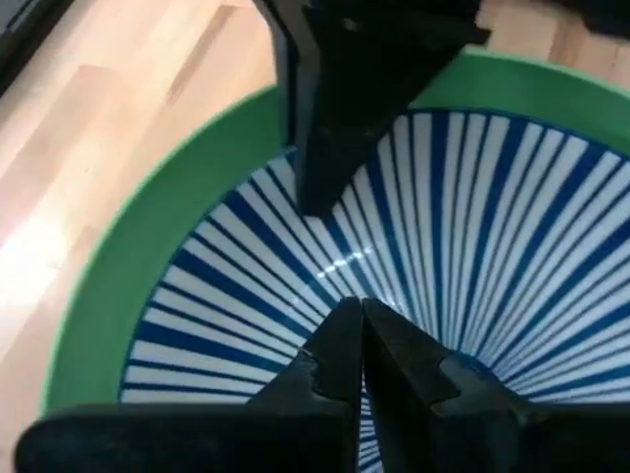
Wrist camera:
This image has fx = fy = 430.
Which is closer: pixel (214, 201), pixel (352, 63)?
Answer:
pixel (352, 63)
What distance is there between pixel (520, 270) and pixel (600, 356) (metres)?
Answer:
0.039 m
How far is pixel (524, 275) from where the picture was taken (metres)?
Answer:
0.159 m
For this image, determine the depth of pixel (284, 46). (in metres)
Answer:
0.143 m
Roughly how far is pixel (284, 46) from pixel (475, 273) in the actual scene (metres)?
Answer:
0.109 m
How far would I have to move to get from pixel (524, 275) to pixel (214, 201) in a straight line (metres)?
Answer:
0.124 m
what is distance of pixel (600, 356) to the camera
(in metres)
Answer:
0.146 m
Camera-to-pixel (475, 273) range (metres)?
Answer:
0.164 m
